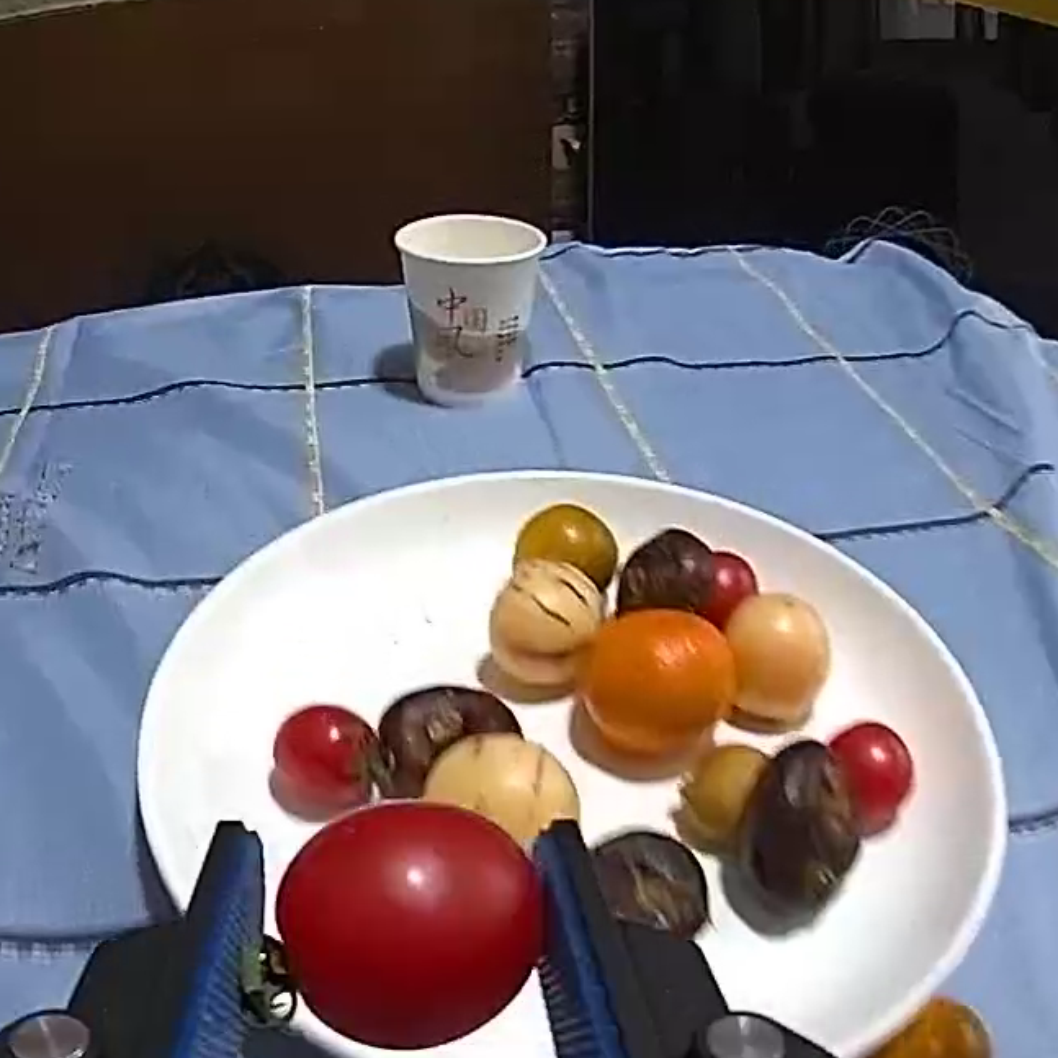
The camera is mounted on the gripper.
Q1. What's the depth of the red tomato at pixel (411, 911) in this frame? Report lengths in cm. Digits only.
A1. 10.2

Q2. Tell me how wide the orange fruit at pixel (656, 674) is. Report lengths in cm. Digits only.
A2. 4.7

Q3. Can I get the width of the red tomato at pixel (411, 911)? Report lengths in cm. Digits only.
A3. 2.8

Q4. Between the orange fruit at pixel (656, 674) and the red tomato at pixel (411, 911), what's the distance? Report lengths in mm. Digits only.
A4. 200

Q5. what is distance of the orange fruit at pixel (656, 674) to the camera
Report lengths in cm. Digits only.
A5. 28.7

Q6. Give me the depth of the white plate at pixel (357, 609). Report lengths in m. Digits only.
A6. 0.352

